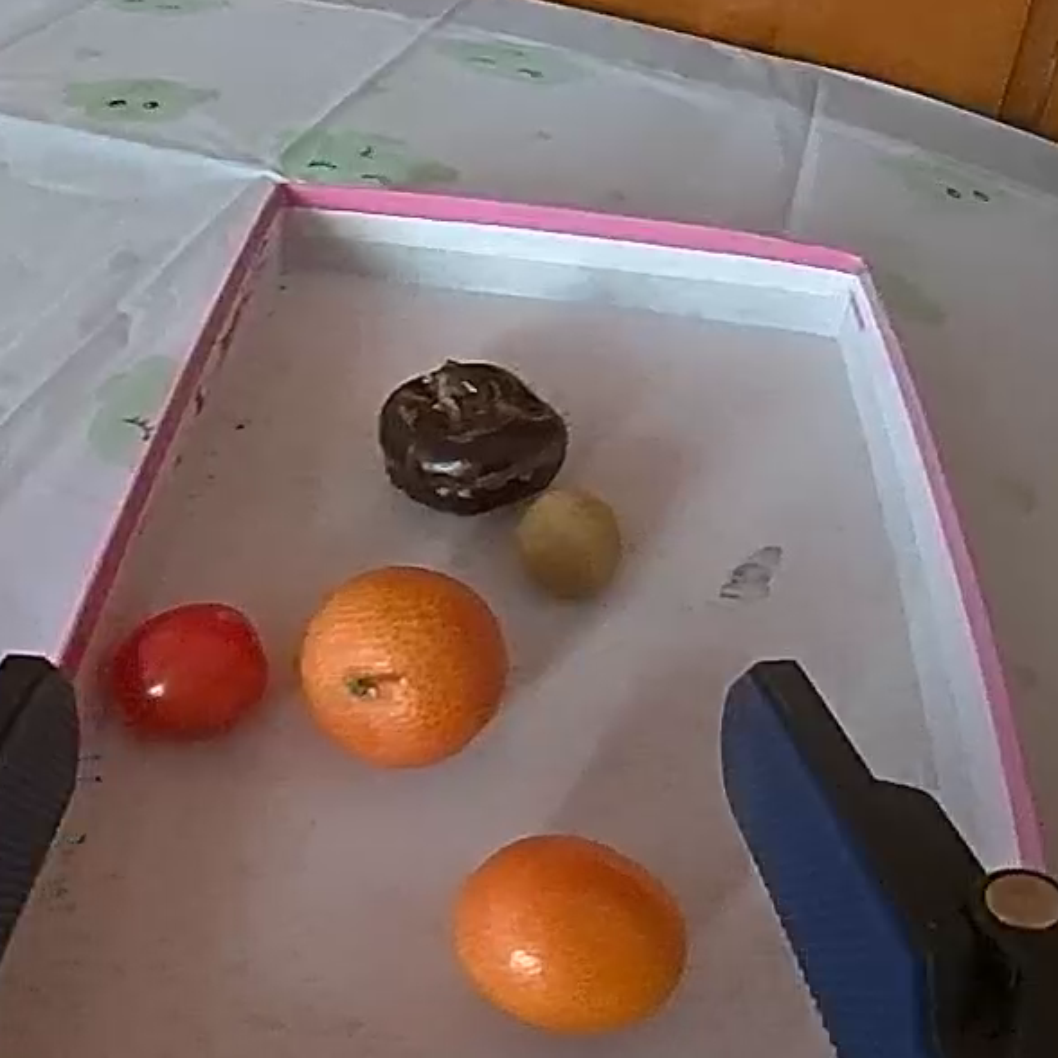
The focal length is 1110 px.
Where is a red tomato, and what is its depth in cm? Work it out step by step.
Location: (191, 670)
Opposite edges: (161, 612), (212, 739)
Size in pixels = √((212 - 161)² + (739 - 612)²) = 137 px
Actual size ≈ 2.7 cm
Depth = focal length × actual size / size in pixels = 1110 × 2.7 / 137 = 21.9 cm
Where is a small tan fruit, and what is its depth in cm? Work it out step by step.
Location: (569, 544)
Opposite edges: (569, 490), (569, 601)
Size in pixels = 601 - 490 = 111 px
Actual size ≈ 2.5 cm
Depth = focal length × actual size / size in pixels = 1110 × 2.5 / 111 = 25.0 cm
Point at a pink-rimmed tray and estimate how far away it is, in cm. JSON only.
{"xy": [925, 495], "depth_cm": 25.0}
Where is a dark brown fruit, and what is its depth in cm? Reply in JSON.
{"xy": [474, 439], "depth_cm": 25.8}
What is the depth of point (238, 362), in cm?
30.5
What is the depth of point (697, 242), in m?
0.33
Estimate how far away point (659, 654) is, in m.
0.24
